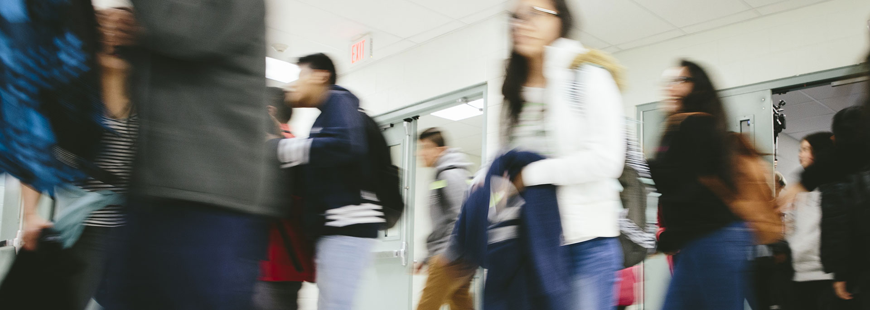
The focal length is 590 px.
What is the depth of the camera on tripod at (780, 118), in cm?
534.0
